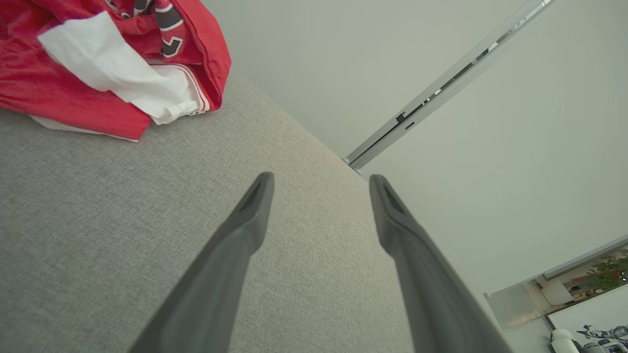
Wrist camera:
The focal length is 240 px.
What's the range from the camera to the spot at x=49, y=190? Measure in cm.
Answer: 14.8
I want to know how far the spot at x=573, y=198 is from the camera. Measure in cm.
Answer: 88.1
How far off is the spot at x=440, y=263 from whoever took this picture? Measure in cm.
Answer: 6.6
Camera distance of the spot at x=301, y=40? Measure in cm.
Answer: 71.2
